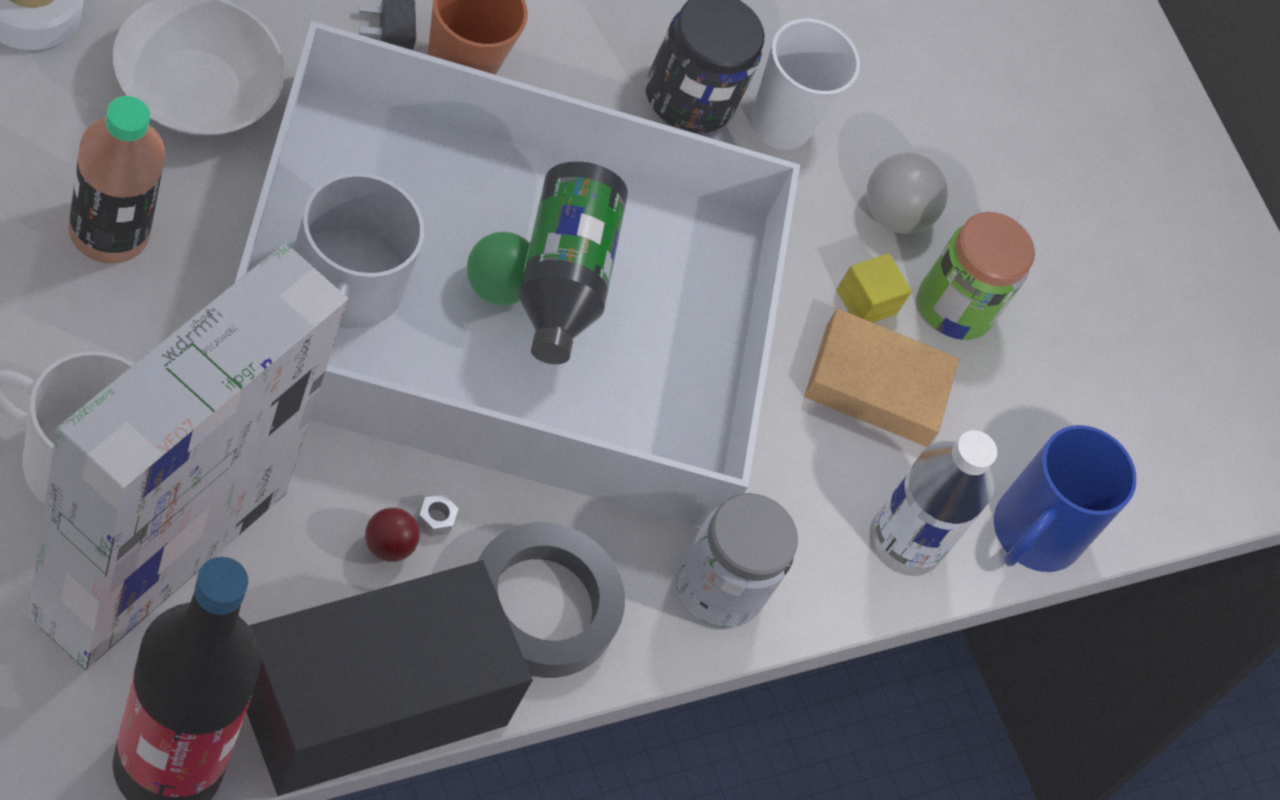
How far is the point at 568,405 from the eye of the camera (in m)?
2.07

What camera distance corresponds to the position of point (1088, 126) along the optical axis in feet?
7.70

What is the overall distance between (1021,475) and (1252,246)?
0.39m

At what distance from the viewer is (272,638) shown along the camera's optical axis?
182.8 centimetres

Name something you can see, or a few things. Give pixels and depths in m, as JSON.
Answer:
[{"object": "ball", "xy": [392, 534], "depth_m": 1.942}, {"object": "cup", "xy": [476, 31], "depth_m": 2.193}]

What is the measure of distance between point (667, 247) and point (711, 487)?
0.25m

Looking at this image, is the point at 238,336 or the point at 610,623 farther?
the point at 610,623

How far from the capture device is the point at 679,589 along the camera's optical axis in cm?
201.2

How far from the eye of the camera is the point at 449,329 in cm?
207.9

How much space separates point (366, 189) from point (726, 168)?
0.30 meters

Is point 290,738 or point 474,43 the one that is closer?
point 290,738

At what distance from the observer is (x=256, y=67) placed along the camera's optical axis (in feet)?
7.00

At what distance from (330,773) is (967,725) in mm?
1233

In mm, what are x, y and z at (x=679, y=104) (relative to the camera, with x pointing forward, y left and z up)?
(2199, -32, 240)

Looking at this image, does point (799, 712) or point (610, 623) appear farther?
point (799, 712)

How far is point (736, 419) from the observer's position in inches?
82.23

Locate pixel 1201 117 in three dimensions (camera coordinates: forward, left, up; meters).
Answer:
(2.386, -0.495, 0.249)

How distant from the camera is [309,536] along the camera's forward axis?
196.7cm
